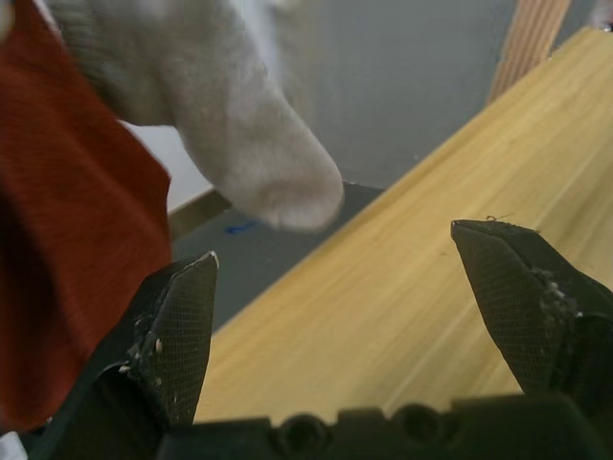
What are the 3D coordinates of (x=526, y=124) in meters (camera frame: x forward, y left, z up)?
(0.361, -0.212, 0.102)

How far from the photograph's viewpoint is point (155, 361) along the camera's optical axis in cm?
6.4

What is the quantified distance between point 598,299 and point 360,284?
0.673ft

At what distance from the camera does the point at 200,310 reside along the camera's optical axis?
0.09 m

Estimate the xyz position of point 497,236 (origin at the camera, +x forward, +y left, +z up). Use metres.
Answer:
(0.083, -0.042, -0.001)

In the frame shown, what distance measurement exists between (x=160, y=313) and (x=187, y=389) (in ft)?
0.06

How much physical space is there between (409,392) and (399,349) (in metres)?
0.03

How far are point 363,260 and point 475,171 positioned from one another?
143mm

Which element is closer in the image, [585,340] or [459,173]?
[585,340]

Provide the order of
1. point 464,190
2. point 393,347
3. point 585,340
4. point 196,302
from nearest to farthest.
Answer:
point 585,340 < point 196,302 < point 393,347 < point 464,190

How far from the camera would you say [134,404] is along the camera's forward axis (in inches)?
2.47

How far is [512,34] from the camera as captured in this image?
0.80 metres

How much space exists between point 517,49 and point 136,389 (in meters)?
1.00

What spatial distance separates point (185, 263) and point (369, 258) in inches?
7.95

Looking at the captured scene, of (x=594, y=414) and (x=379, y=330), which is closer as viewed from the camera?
(x=594, y=414)

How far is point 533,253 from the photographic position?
74 millimetres

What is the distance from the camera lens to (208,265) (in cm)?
10.0

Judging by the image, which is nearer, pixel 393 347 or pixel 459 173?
pixel 393 347

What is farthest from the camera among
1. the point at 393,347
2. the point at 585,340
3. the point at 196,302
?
the point at 393,347

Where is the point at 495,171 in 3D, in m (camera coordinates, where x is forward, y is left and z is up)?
(0.331, -0.167, 0.052)

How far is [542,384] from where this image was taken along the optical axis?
6.9cm

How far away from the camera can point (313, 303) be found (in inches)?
10.04

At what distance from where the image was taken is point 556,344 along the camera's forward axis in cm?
6.4
